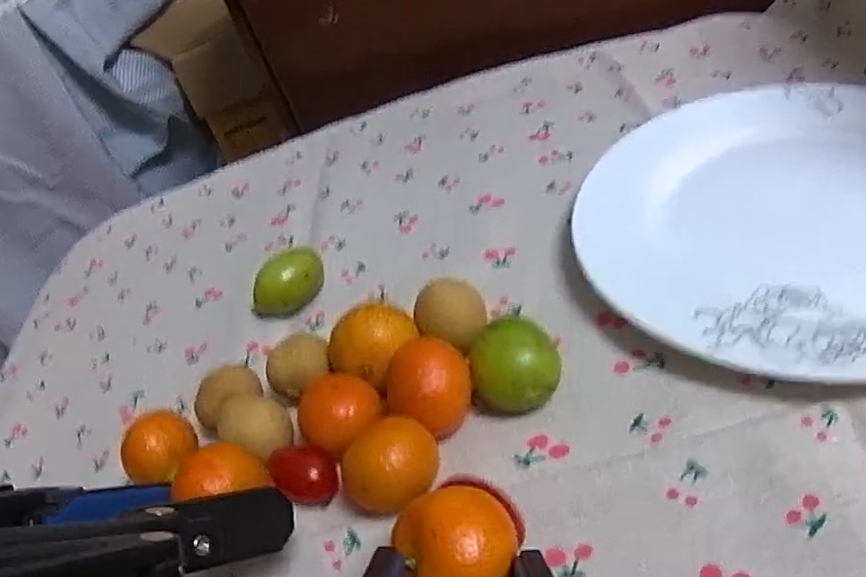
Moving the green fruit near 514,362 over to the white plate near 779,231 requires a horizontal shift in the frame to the right.
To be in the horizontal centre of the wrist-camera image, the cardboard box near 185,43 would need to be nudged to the right.
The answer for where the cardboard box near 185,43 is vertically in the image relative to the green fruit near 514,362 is up.
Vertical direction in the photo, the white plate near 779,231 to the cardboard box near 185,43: up.
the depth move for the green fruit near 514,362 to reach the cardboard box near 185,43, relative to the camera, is farther
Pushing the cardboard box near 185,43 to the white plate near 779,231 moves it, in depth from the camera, closer
